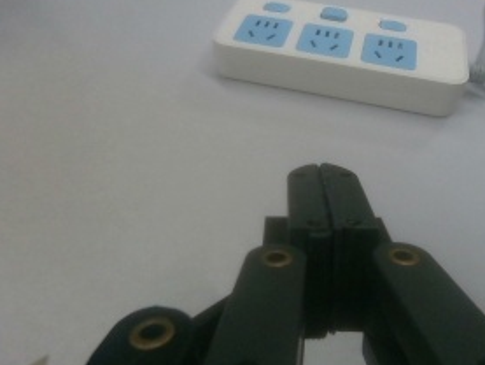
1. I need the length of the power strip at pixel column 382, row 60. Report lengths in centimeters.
16.1 centimetres
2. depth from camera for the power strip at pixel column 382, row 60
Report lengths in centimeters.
23.7 centimetres
